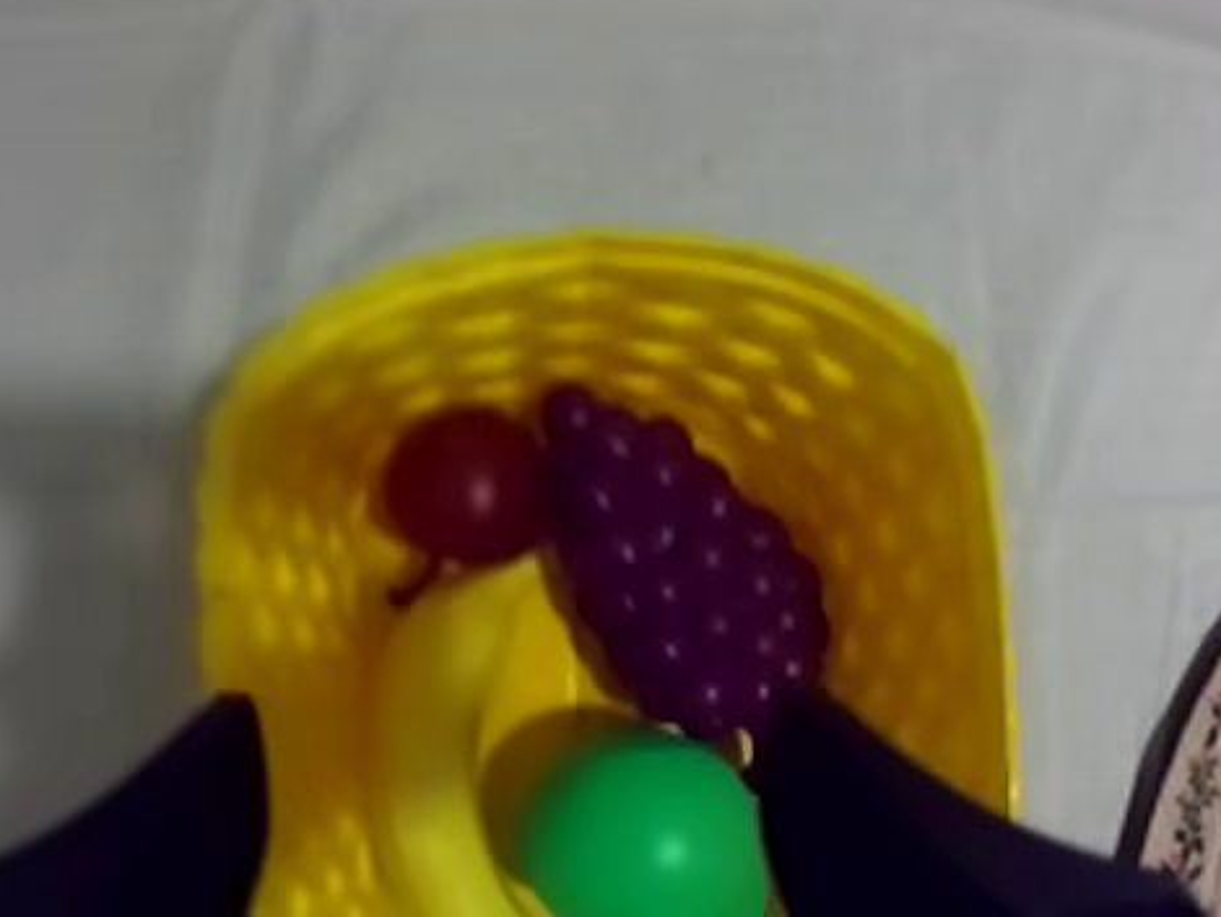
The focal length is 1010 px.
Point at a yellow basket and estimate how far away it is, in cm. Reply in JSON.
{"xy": [871, 409], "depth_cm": 25.3}
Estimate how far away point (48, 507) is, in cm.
34.4
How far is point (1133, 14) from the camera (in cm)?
37.4
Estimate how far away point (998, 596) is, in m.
0.22
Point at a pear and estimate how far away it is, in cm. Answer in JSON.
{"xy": [640, 822], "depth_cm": 25.9}
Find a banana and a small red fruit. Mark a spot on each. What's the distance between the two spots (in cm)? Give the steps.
Banana: at (440, 723), depth ≈ 29.3 cm
Small red fruit: at (461, 481), depth ≈ 29.8 cm
Difference in the image plane ≈ 7.3 cm
Depth difference = 29.8 - 29.3 = 0.5 cm
Straight-line distance = √(difference in the image plane² + depth difference²) = √(7.3² + 0.5²) = 7.3 cm
